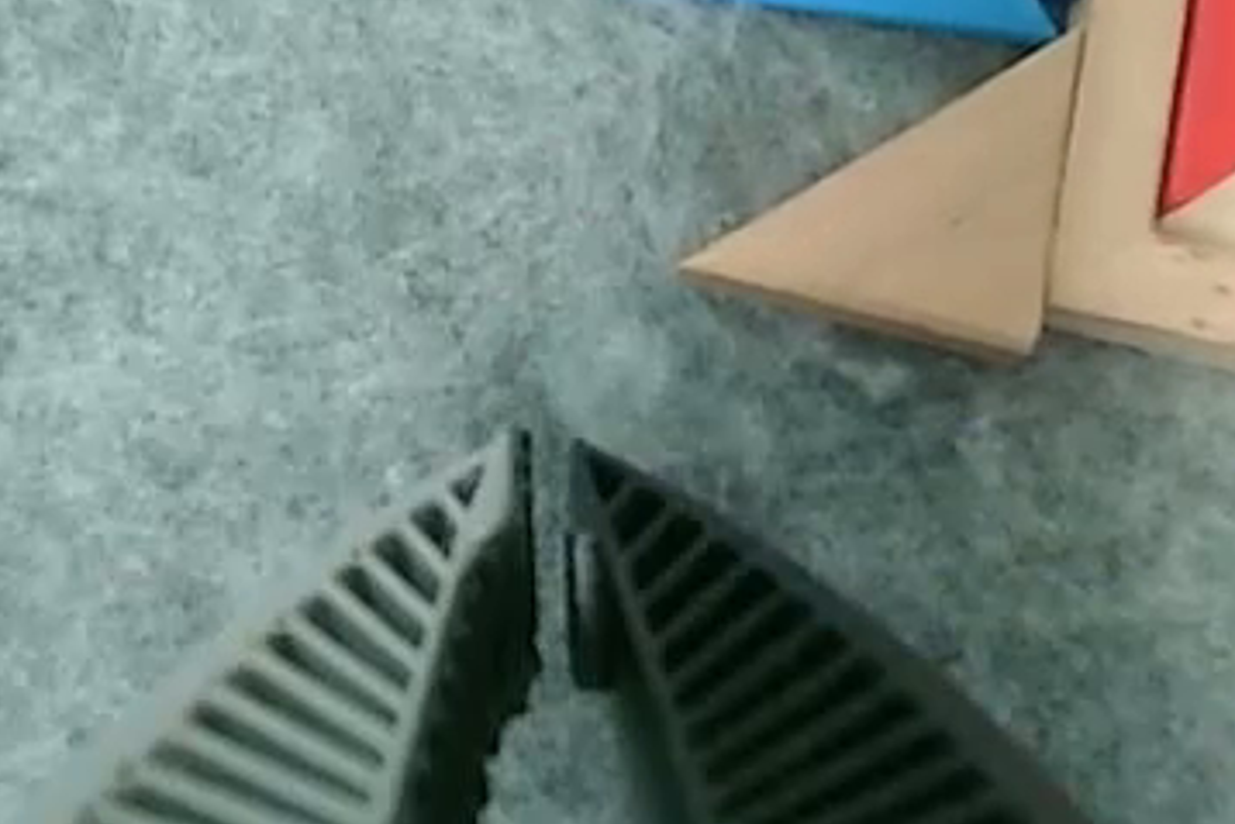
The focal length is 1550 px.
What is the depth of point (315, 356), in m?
0.146
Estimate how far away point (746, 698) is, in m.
0.101
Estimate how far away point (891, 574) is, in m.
0.149
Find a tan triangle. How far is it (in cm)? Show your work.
Location: (933, 215)
Endpoints: (878, 147), (1000, 355)
Size in pixels = √((1000 - 878)² + (355 - 147)²) = 241 px
Physical size ≈ 2.4 cm
Distance = focal length × physical size / size in pixels = 1550 × 2.4 / 241 = 15.4 cm
